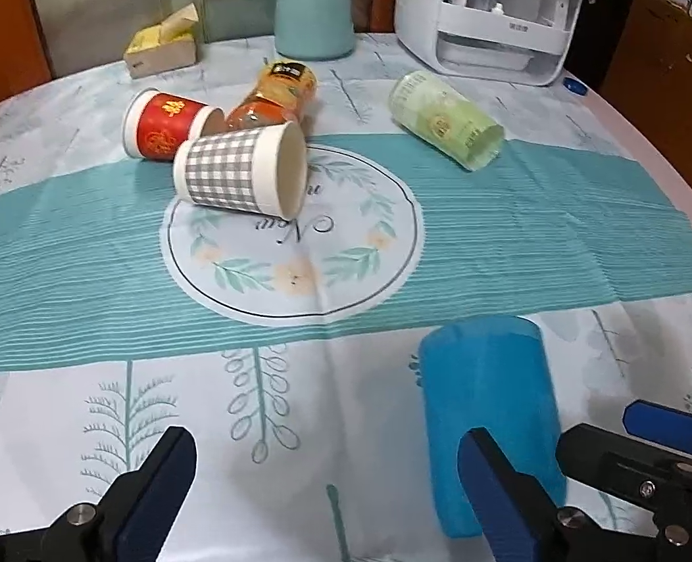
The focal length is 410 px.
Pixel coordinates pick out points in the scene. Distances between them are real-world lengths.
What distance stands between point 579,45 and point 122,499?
2457 millimetres

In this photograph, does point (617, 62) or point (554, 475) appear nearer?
point (554, 475)

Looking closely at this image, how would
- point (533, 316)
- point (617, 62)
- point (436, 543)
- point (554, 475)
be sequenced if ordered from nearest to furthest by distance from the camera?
point (554, 475)
point (436, 543)
point (533, 316)
point (617, 62)

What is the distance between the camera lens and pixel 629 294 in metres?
0.293

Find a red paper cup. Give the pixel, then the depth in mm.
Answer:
(166, 126), 303 mm

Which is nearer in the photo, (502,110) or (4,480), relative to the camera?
(4,480)

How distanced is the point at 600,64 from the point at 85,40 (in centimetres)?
228.6

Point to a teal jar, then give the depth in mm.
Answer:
[315,16], 462 mm

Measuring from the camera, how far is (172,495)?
0.088 meters

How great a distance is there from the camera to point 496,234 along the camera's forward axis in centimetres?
31.5

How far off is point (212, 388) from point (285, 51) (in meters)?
0.490

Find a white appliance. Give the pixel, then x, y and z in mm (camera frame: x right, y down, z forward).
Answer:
[496, 6], at (209, -382, 437)

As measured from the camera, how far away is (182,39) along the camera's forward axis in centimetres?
46.7

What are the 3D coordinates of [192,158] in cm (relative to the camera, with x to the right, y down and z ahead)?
(-10.7, -9.0, 26.6)

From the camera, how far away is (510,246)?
1.012ft

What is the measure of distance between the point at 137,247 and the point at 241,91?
26.7 centimetres

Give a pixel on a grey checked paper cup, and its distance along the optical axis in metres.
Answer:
(239,171), 0.257 metres

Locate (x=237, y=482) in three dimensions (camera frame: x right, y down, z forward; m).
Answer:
(-0.055, 0.102, 0.183)

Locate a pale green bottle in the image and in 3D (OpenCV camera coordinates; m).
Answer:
[446, 119], at (0.091, -0.147, 0.341)

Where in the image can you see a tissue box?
(163, 46)

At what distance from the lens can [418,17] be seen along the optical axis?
0.478 m

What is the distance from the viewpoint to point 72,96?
0.464 m

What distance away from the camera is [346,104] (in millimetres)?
431
